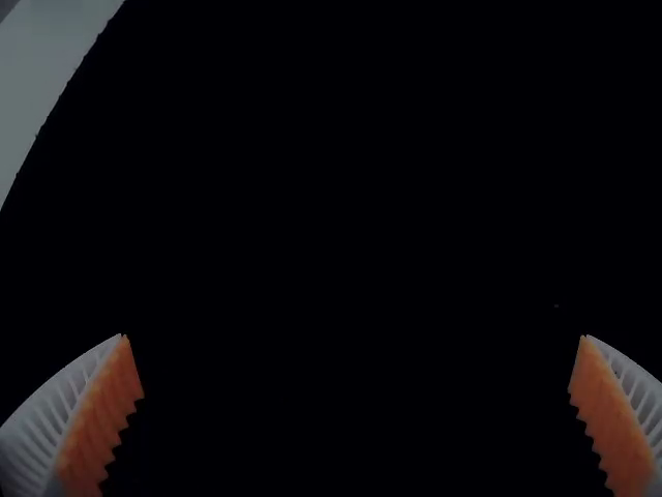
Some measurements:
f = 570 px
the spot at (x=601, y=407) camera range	11 centimeters
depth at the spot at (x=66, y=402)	9 centimeters
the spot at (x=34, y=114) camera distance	34 centimeters
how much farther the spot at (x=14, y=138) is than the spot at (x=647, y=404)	23 centimeters
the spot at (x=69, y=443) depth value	9 centimeters
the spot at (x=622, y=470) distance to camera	10 centimeters
